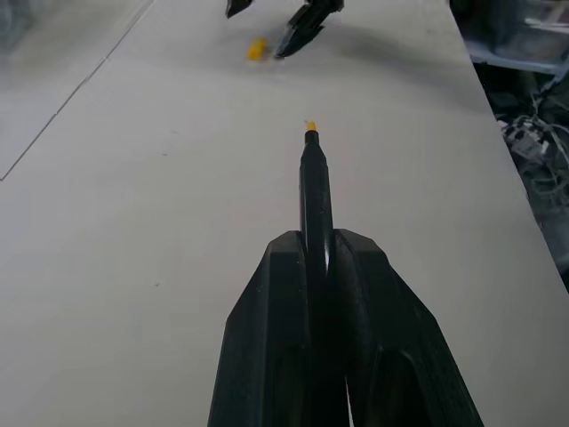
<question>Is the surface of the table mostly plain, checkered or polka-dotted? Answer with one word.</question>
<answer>Plain</answer>
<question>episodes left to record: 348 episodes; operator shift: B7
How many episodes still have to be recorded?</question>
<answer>348 episodes</answer>
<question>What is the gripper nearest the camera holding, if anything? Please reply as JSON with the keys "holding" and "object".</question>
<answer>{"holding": true, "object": "dark marker or pen with a yellow tip"}</answer>
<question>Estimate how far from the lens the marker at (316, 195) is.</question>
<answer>9.9 centimetres</answer>
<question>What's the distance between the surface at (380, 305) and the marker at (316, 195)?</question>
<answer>4.2 centimetres</answer>
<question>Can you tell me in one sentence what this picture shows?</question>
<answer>A black gripper holds a dark pen-like marker with a yellow tip over a white table, with a blurry yellow object beside another dark gripper at the top and cables off to the right.</answer>
